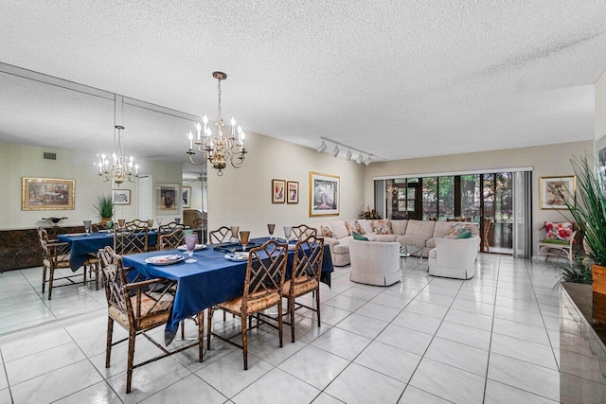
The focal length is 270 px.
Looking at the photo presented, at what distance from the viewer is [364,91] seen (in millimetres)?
3248

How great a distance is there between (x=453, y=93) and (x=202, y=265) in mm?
3399

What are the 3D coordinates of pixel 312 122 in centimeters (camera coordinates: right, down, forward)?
(16, -129, 443)

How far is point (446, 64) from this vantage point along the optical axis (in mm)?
2629

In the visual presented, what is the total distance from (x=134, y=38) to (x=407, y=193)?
25.2 ft

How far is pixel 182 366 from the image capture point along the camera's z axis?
7.13 feet

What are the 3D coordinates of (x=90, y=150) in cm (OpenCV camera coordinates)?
(-262, -63, 336)

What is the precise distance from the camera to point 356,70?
2738 mm

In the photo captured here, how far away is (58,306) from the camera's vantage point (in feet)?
10.4

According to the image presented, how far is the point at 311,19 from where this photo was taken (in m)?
1.98

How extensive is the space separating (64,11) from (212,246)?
227cm

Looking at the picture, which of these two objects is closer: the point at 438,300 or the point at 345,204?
the point at 438,300

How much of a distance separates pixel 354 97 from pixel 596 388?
3186 millimetres

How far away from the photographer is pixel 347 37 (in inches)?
86.5

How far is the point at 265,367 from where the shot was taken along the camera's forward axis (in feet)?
7.09

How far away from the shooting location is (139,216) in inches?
144

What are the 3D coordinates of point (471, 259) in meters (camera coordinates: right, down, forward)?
(2.88, 0.99, 4.66)

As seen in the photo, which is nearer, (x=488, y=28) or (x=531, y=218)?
(x=488, y=28)

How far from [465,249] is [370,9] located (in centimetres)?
406

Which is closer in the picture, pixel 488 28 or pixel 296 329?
pixel 488 28

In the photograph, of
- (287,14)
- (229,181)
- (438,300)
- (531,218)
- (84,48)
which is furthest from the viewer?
(531,218)

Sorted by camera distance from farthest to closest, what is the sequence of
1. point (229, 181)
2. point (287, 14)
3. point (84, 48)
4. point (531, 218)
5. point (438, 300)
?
1. point (531, 218)
2. point (229, 181)
3. point (438, 300)
4. point (84, 48)
5. point (287, 14)

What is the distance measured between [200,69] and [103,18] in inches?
33.3
